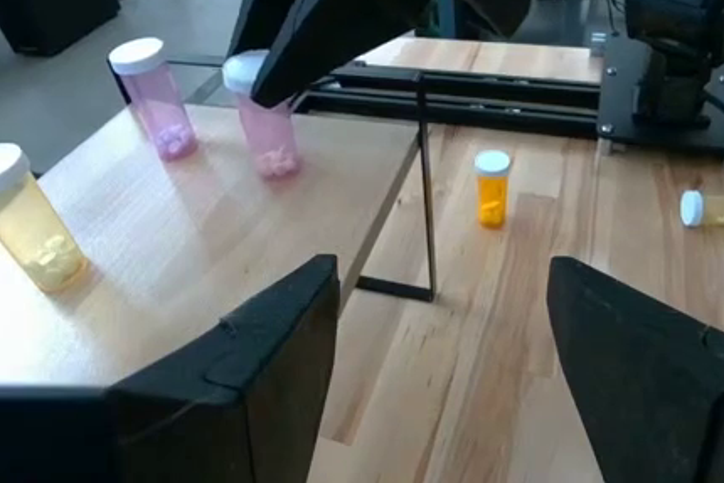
To fit around the pink bottle at <137, 58>, the fingers should spread 2.5 cm.
